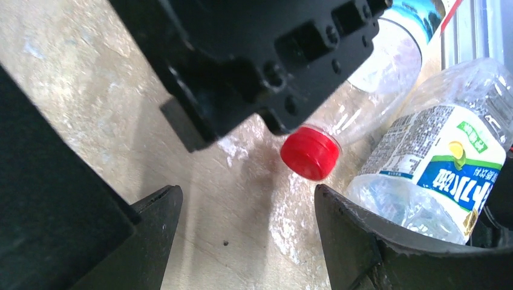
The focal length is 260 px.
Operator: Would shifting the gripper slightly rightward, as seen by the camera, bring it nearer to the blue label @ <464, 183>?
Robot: yes
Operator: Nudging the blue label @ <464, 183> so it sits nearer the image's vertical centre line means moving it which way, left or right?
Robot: left
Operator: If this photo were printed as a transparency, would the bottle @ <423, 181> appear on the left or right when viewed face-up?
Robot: right
